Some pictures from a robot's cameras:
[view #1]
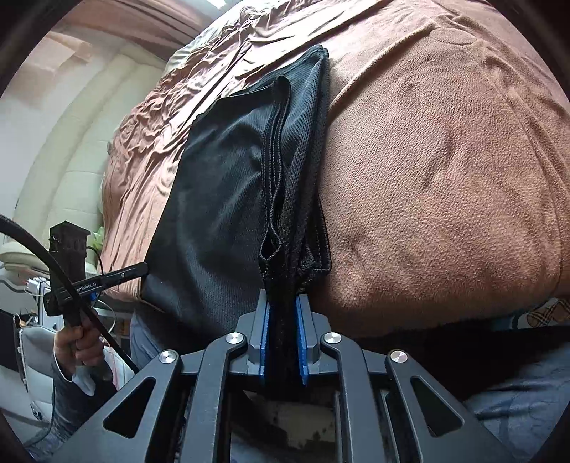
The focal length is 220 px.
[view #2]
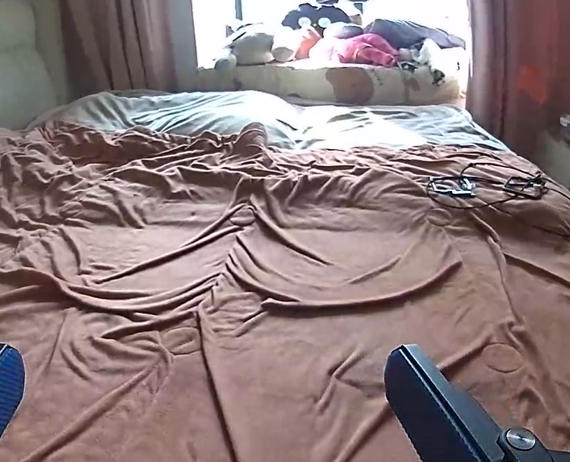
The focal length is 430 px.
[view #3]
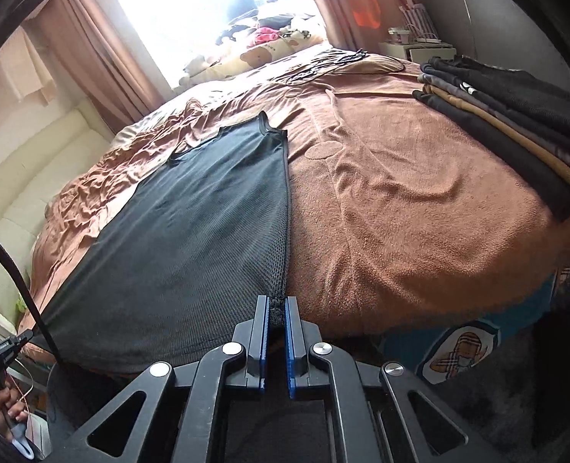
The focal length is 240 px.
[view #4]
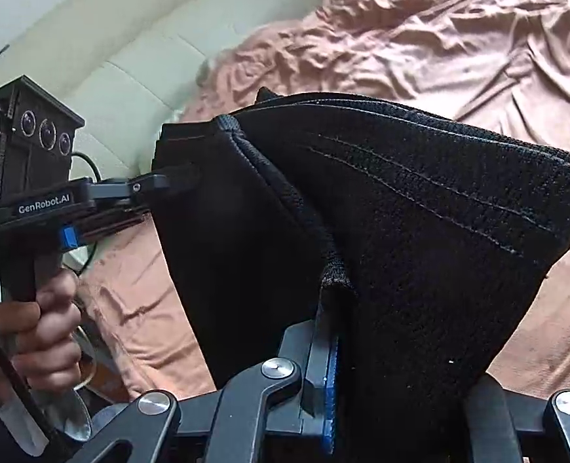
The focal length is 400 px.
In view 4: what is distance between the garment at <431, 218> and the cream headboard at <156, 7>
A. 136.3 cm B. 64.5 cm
A.

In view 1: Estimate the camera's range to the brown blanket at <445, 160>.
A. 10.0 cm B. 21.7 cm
A.

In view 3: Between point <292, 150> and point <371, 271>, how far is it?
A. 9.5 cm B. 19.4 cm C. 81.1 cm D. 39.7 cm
B.

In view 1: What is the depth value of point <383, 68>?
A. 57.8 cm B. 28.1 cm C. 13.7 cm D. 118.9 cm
C.

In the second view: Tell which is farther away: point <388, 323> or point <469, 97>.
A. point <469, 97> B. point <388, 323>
A.

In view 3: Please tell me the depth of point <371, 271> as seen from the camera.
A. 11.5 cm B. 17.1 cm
B.

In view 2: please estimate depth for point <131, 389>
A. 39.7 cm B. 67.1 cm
A.

